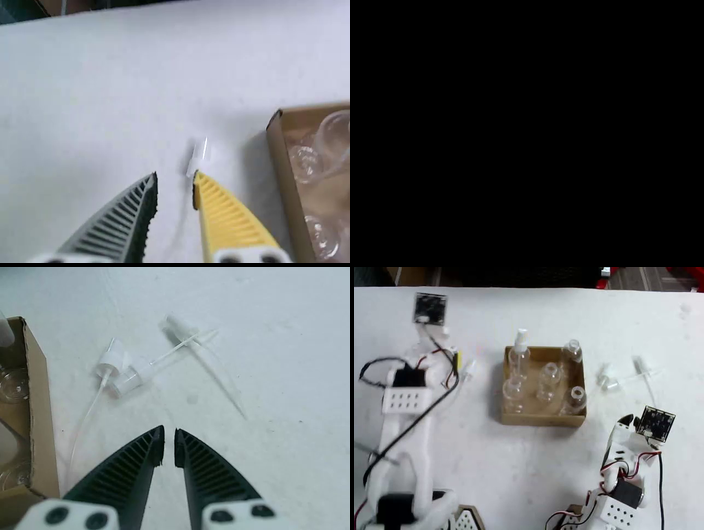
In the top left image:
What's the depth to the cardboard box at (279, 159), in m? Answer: about 0.236 m
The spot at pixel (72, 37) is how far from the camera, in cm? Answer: about 36.6 cm
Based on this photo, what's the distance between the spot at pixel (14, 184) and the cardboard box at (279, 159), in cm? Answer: about 29.9 cm
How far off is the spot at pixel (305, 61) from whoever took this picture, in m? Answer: about 0.298 m
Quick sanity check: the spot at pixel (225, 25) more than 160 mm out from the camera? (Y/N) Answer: Y
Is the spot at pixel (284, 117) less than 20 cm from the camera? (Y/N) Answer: N
